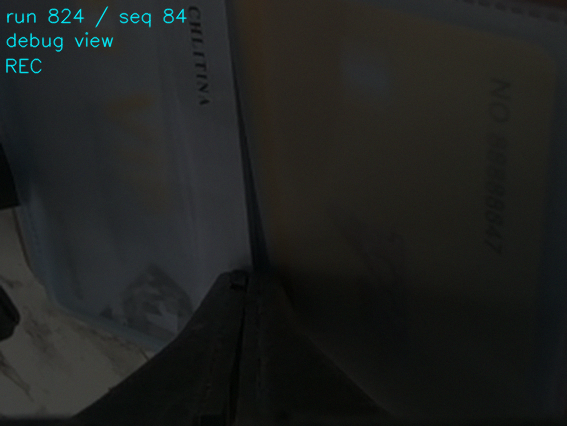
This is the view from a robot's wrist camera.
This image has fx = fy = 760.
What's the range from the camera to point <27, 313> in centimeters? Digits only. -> 23.4
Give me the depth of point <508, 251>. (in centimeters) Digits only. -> 10.2
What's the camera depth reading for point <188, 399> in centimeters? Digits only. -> 8.5
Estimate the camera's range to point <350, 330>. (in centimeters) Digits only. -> 13.3
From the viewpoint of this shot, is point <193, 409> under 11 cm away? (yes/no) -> Yes
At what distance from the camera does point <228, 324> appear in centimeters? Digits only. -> 11.3
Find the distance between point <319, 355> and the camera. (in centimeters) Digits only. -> 9.9
